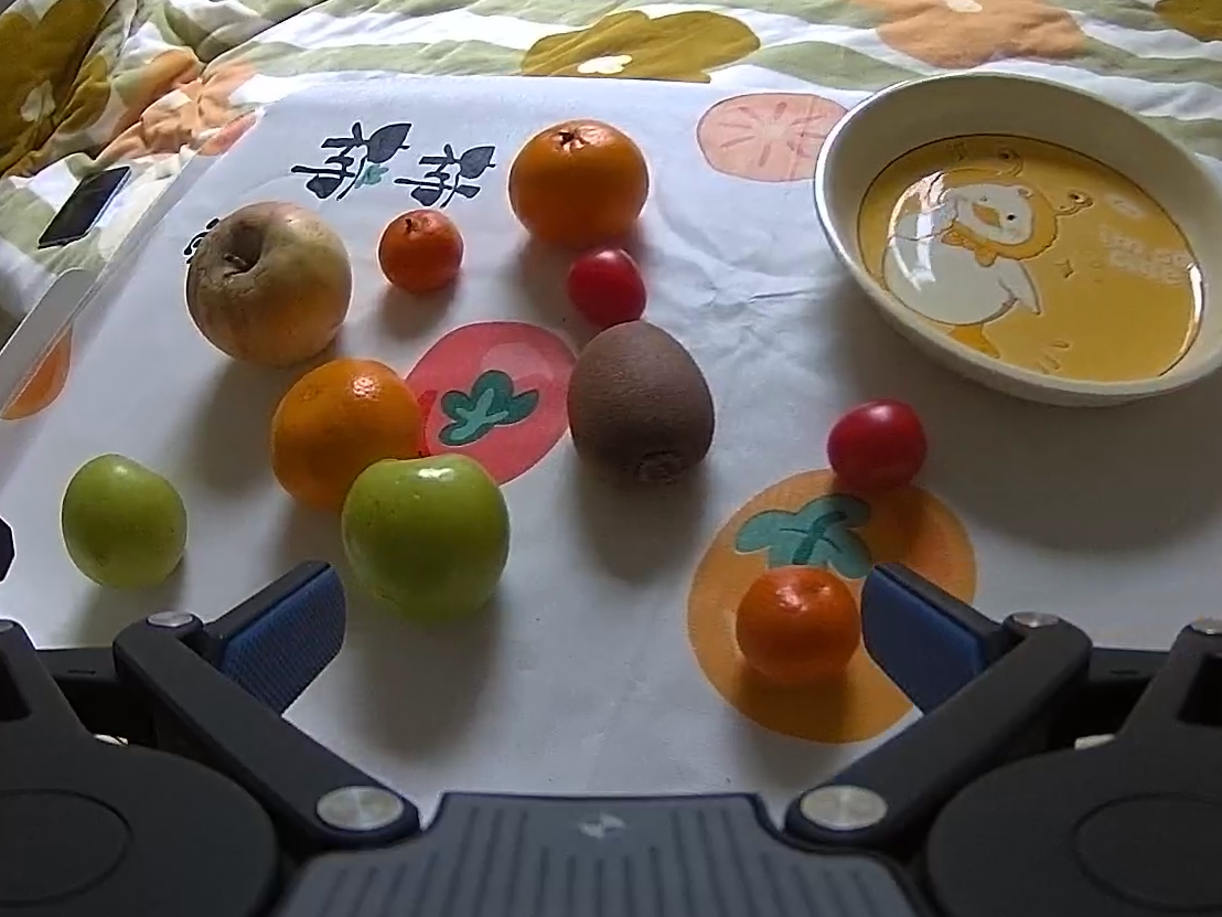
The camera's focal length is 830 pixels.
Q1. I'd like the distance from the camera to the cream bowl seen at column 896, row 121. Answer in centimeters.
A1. About 35.7 cm.

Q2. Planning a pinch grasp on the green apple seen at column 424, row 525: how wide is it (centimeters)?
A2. Maybe 5.2 cm.

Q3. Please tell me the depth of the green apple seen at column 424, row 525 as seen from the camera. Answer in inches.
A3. Around 9.4 in.

